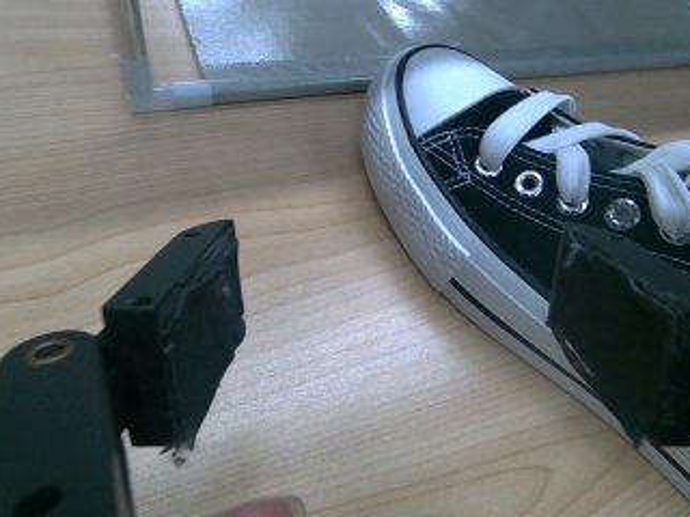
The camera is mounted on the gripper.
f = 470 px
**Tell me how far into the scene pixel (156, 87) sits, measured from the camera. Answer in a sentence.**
Pixel (156, 87) appears at a camera distance of 8.1 inches.

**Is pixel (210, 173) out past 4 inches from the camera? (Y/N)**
Y

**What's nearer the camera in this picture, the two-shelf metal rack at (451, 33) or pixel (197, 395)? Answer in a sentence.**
The nearer to the camera, of the two-shelf metal rack at (451, 33) and pixel (197, 395), is pixel (197, 395).

